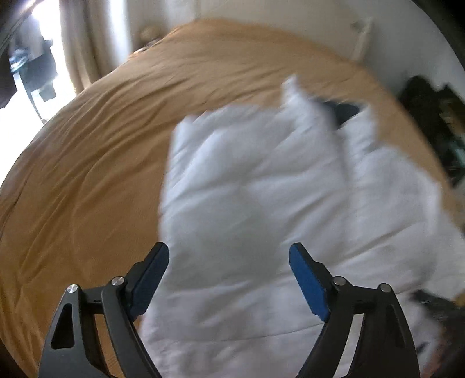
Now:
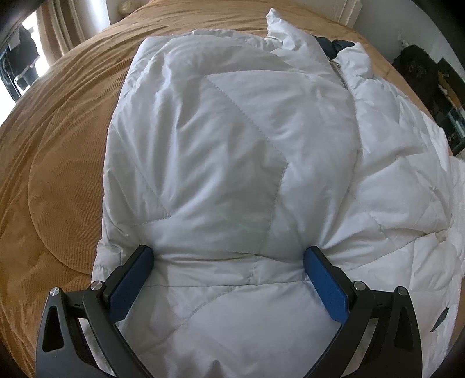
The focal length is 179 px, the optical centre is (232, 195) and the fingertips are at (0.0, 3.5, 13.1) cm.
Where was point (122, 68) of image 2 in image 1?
[154, 135]
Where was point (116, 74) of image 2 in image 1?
[149, 142]
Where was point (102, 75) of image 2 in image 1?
[135, 138]
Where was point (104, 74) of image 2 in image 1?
[137, 138]
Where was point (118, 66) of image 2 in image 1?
[149, 132]
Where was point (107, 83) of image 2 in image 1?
[142, 151]
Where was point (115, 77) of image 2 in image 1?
[149, 145]
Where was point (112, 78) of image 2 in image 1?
[146, 146]
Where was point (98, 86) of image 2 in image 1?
[133, 150]
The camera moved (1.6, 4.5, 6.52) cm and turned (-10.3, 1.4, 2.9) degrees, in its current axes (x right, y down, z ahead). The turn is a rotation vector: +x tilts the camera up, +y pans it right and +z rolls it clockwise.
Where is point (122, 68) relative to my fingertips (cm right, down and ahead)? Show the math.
In image 1: (154, 135)
Lens distortion: too large to triangulate
Depth: about 15.9 cm
Right of the camera: about -14.9 cm
Down from the camera: about -17.1 cm
Offset = (right, down, depth) - fingertips = (-14.9, -17.1, 15.9) - (0.0, 3.5, 13.1) = (-14.9, -20.6, 2.8) cm
Would the fingertips close on that exact spot? no
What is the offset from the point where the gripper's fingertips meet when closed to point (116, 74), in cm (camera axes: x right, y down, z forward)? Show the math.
In image 1: (149, 142)
Lens distortion: too large to triangulate
Depth: about 15.6 cm
Right of the camera: about -15.4 cm
Down from the camera: about -16.0 cm
Offset = (right, down, depth) - fingertips = (-15.4, -16.0, 15.6) - (0.0, 3.5, 13.1) = (-15.4, -19.5, 2.5) cm
Would the fingertips close on that exact spot? no
